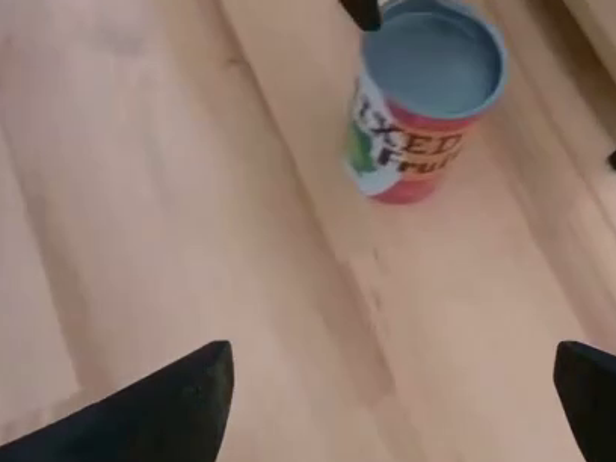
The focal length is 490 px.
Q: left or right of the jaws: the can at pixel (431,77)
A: Right
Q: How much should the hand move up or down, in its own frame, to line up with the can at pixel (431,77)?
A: Up 6.2 centimeters
